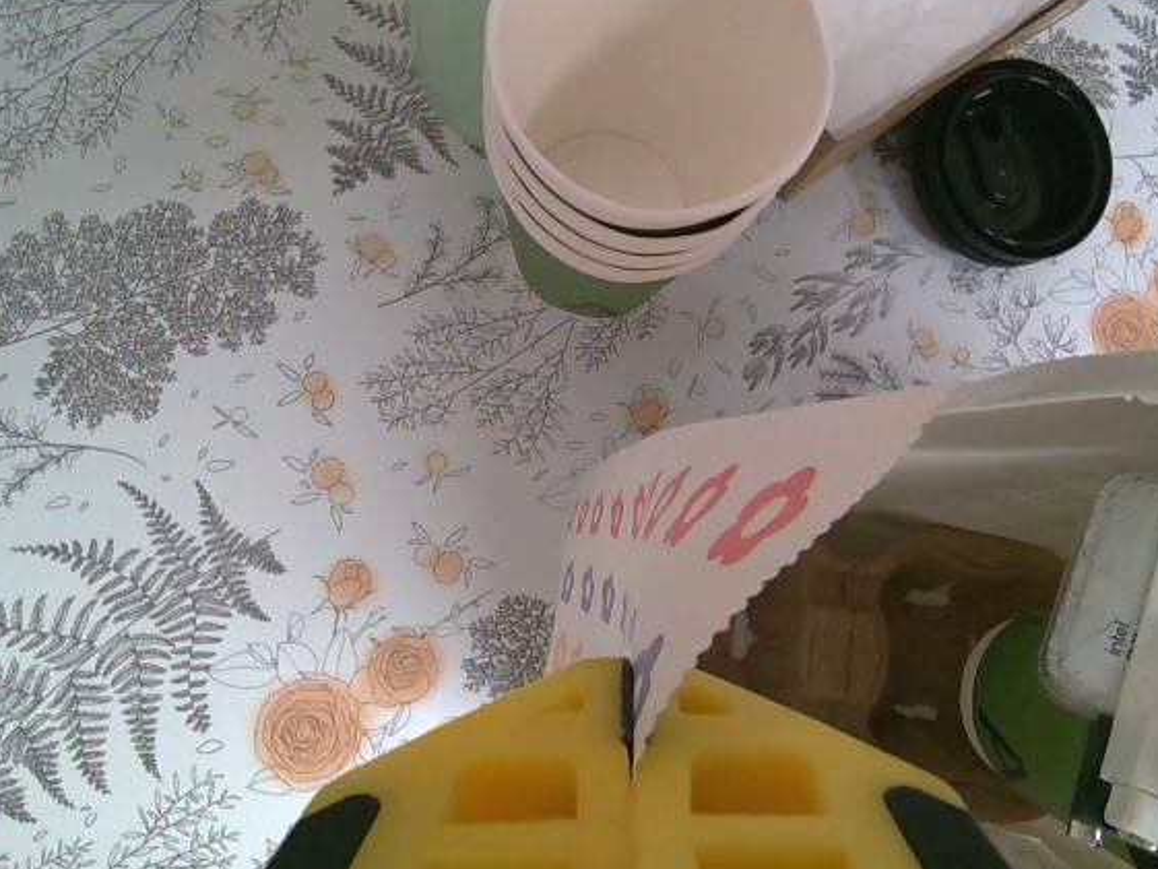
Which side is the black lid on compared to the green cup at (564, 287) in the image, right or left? Right
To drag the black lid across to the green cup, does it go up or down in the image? Down
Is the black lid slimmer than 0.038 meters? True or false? False
